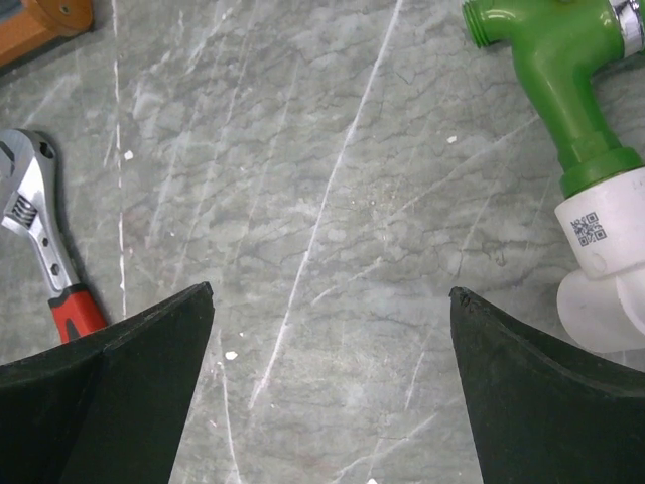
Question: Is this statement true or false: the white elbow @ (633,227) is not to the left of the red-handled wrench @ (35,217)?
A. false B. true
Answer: B.

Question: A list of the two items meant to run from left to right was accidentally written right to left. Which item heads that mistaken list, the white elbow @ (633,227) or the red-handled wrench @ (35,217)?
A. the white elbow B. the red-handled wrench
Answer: A.

